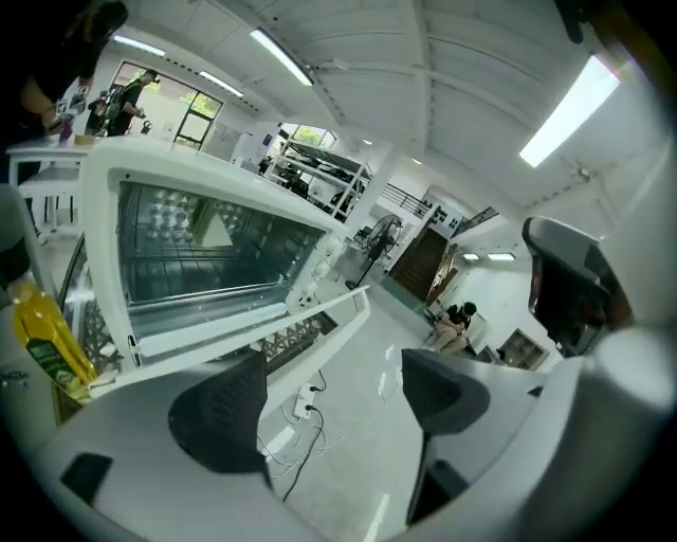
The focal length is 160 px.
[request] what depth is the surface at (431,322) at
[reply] About 2.92 m
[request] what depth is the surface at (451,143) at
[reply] About 1.76 m
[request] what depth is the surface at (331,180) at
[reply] About 2.57 m
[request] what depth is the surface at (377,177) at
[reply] About 2.60 m
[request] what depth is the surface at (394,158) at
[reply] About 2.45 m
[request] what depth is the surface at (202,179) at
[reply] About 0.10 m
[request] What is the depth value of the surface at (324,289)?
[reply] About 2.25 m
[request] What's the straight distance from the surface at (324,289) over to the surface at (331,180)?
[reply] About 1.89 m
